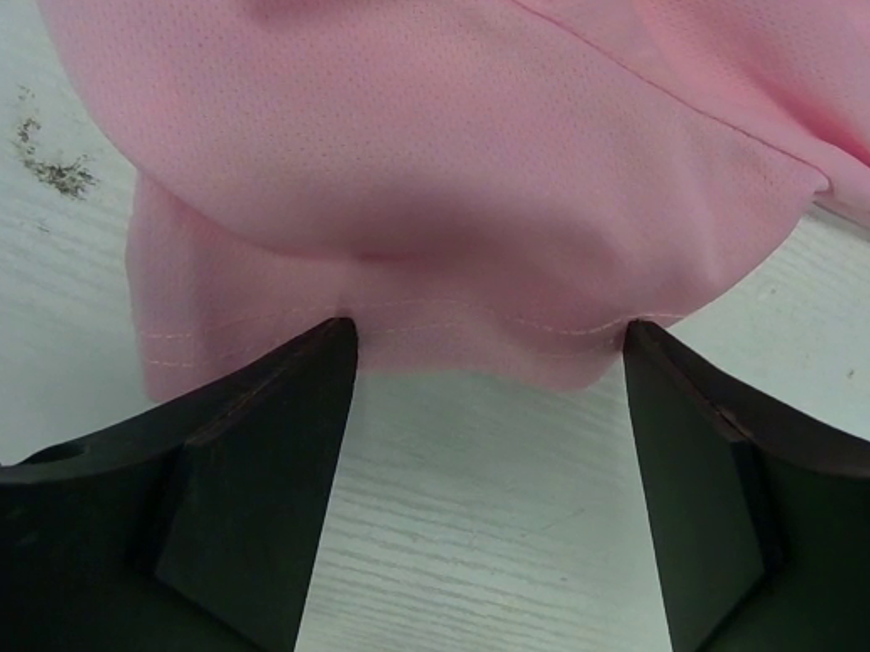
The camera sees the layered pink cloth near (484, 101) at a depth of 13.3 centimeters.
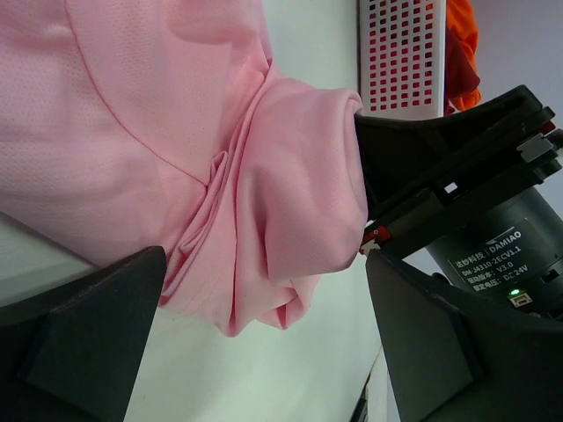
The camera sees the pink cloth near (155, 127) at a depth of 13.7 centimeters.
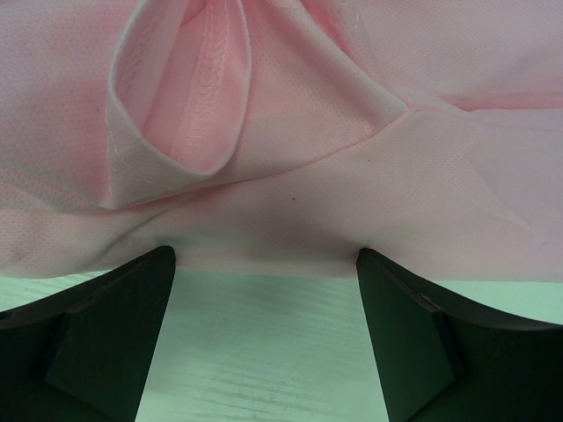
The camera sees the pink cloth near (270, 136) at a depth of 14.2 centimeters.
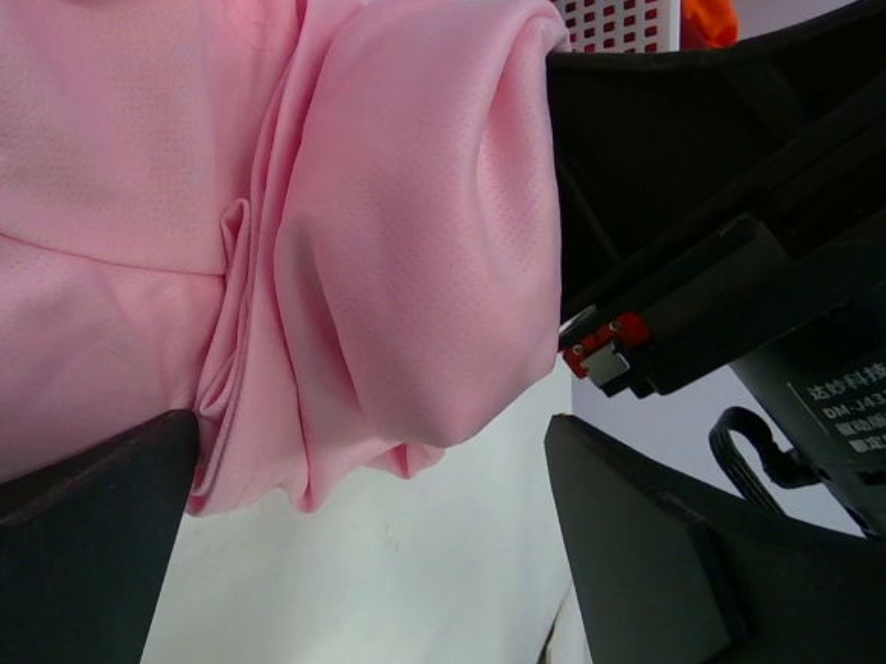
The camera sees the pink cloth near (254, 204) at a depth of 15.2 centimeters.
